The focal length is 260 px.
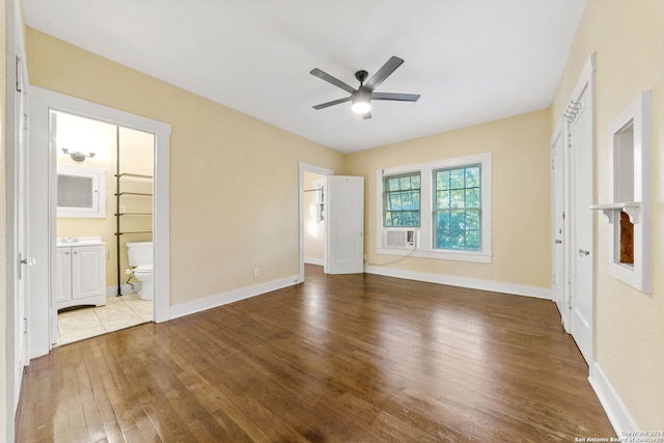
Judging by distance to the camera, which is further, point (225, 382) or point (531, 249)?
point (531, 249)

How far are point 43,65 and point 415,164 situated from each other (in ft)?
15.8

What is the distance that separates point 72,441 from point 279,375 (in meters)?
1.11

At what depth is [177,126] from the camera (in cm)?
302

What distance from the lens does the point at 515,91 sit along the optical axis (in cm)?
310

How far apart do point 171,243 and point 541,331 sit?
4.03 m

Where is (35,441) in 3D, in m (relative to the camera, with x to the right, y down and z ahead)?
(-1.54, 1.14, 1.33)

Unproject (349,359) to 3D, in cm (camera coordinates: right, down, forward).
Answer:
(14, 112, 208)

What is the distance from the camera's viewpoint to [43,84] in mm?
2158

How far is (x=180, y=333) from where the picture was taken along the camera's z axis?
2574mm

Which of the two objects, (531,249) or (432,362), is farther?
(531,249)

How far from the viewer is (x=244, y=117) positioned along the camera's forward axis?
12.2 ft

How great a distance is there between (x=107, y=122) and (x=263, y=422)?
298 cm

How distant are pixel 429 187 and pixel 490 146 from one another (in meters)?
1.11

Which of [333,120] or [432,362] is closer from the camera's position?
[432,362]

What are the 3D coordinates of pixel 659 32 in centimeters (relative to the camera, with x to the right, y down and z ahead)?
(132, -76, 103)

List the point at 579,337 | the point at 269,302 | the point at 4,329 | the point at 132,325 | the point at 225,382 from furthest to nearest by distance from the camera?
the point at 269,302 → the point at 132,325 → the point at 579,337 → the point at 225,382 → the point at 4,329

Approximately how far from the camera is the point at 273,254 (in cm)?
417

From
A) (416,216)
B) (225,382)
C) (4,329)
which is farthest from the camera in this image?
(416,216)

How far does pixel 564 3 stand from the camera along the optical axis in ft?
6.10

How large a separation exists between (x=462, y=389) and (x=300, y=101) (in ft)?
11.2

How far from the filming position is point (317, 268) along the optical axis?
6184 millimetres

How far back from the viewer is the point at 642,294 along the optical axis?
1.18 metres
